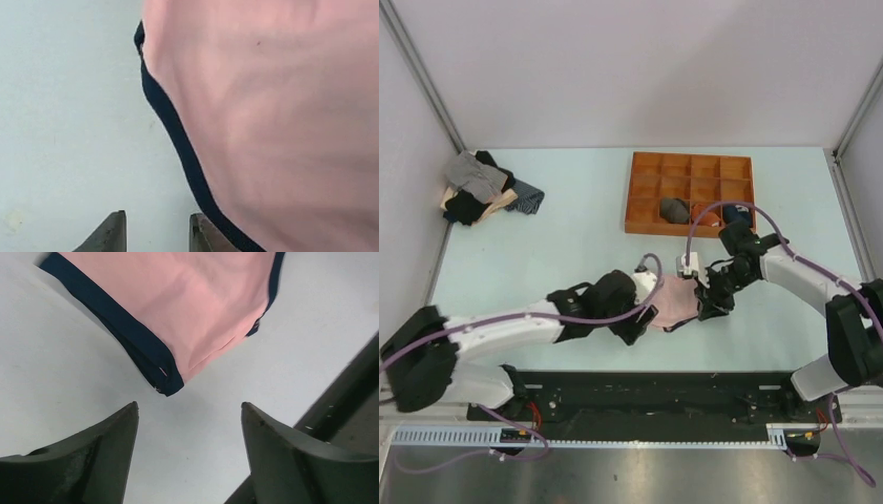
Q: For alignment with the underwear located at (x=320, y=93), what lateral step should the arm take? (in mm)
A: Measured sideways from the fingers, the position of the underwear located at (x=320, y=93) is 69 mm to the right.
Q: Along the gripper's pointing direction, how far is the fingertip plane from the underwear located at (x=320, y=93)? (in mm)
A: To be level with the underwear located at (x=320, y=93), the gripper must still advance 55 mm.
